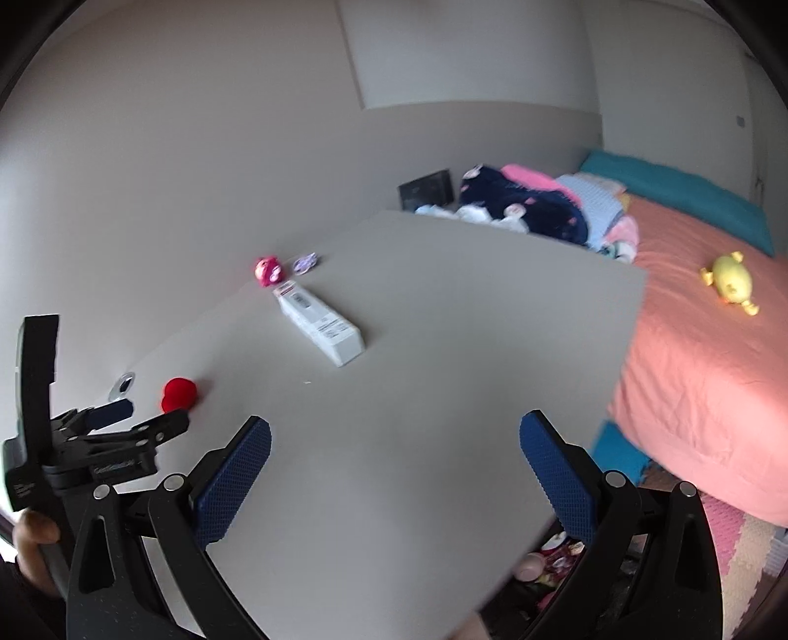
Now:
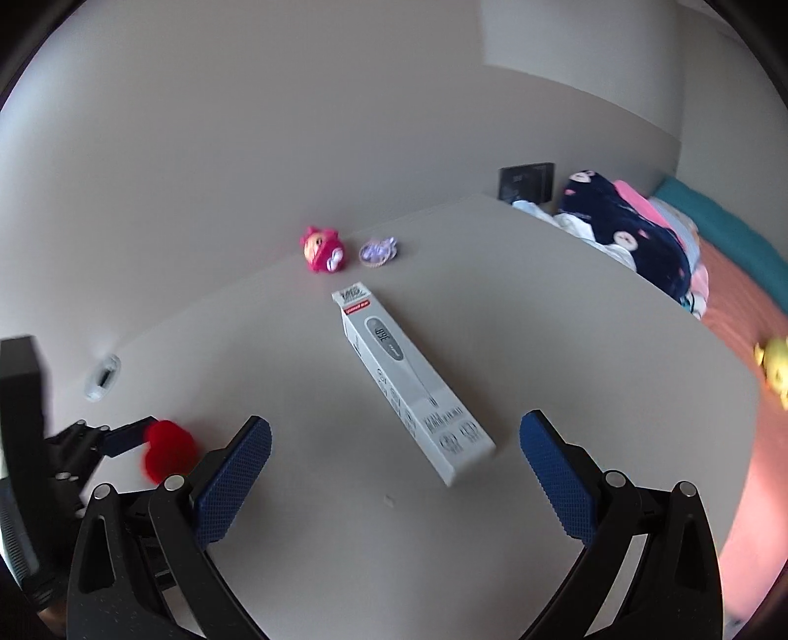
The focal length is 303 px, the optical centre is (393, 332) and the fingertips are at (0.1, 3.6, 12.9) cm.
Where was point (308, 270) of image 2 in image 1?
[259, 284]
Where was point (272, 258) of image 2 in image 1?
[235, 284]
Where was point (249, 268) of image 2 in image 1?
[221, 293]
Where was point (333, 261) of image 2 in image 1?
[274, 274]
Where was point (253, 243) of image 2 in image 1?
[220, 275]
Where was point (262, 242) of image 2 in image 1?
[227, 273]
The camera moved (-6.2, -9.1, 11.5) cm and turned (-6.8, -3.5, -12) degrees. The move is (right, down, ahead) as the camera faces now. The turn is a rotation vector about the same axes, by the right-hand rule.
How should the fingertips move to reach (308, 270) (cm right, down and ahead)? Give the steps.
Match in image 1: (259, 284)
Lens distortion: too large to triangulate
Depth by eye ≈ 30.7 cm
Right of the camera ≈ -9.0 cm
Down from the camera ≈ -6.6 cm
Offset = (right, down, depth) − fingertips = (-9.0, -6.6, 30.7) − (0.1, 3.6, 12.9) = (-9.1, -10.2, 17.8) cm
Between the fingers? no
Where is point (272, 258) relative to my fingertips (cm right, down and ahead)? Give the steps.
Match in image 1: (235, 284)
Lens distortion: too large to triangulate
Depth by eye ≈ 31.8 cm
Right of the camera ≈ -13.9 cm
Down from the camera ≈ -8.4 cm
Offset = (right, down, depth) − fingertips = (-13.9, -8.4, 31.8) − (0.1, 3.6, 12.9) = (-14.0, -12.0, 18.9) cm
Between the fingers? no
